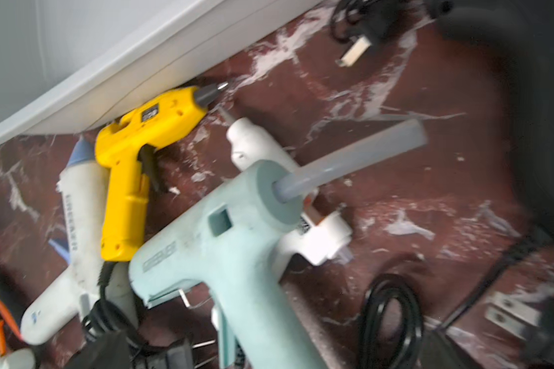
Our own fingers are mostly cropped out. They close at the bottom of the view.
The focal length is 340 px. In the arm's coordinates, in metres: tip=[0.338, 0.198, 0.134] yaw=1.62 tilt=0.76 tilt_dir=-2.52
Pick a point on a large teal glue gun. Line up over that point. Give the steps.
Large teal glue gun: pixel (241, 236)
Where the gripper would land: (364, 279)
Gap right in the picture ≈ -0.052 m
Gap up in the picture ≈ 0.025 m
Picture right, in the arm's axes = (cos(yaw), sin(yaw)) = (cos(1.62), sin(1.62)) = (-0.049, 0.999)
Picture up, in the arm's axes = (-sin(yaw), cos(yaw)) = (-0.999, -0.049)
Move = gap right · picture right + gap up · picture up = -0.052 · (-0.049, 0.999) + 0.025 · (-0.999, -0.049) = (-0.022, -0.053) m
Target = tip + move = (0.338, 0.198) + (-0.022, -0.053) = (0.316, 0.145) m
Distance to move = √((-0.022)² + (-0.053)²) = 0.057 m
Already lined up (within 0.02 m)? 0.057 ≥ 0.02, so no
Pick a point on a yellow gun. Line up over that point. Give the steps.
Yellow gun: pixel (133, 154)
Where the gripper would land: (364, 279)
Gap right in the picture ≈ -0.177 m
Gap up in the picture ≈ 0.080 m
Picture right, in the arm's axes = (cos(yaw), sin(yaw)) = (cos(1.62), sin(1.62)) = (-0.049, 0.999)
Picture up, in the arm's axes = (-sin(yaw), cos(yaw)) = (-0.999, -0.049)
Move = gap right · picture right + gap up · picture up = -0.177 · (-0.049, 0.999) + 0.080 · (-0.999, -0.049) = (-0.071, -0.181) m
Target = tip + move = (0.338, 0.198) + (-0.071, -0.181) = (0.267, 0.017) m
Distance to move = √((-0.071)² + (-0.181)²) = 0.194 m
Already lined up (within 0.02 m)? 0.194 ≥ 0.02, so no
